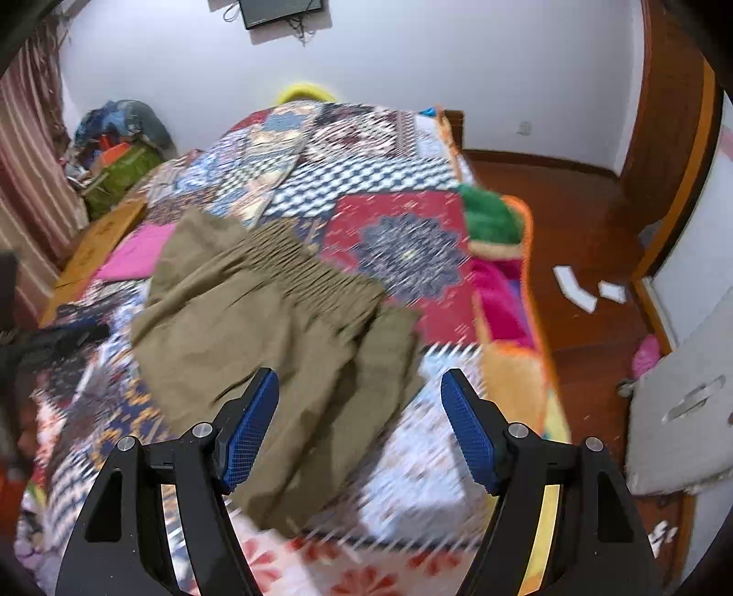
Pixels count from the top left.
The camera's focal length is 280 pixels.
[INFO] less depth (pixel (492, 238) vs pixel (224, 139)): pixel (492, 238)
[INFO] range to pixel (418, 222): 30.7 centimetres
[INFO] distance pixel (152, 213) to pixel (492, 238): 76.5 centimetres
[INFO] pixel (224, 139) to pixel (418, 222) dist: 62.5 centimetres
